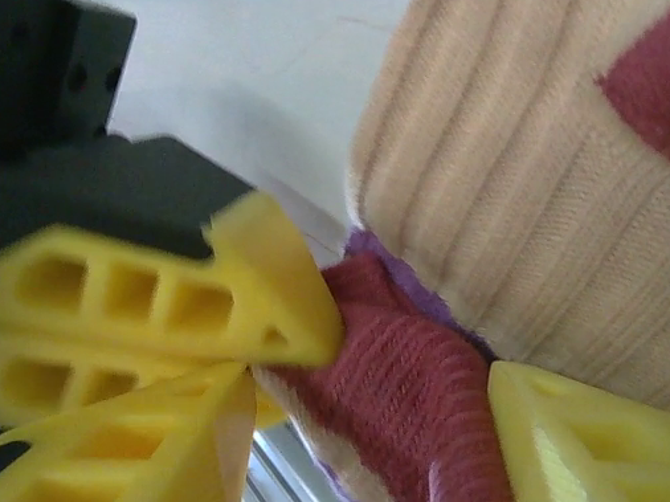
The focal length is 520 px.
[request] Mirror the photo across its vertical centre line. From the bunched maroon cuff at [407, 388], which way is the sock at [579, 150] now, left or right?
[reply] Left
[request] Mirror this picture across its horizontal midline: is the sock at [579, 150] now left or right of centre?
[reply] Right
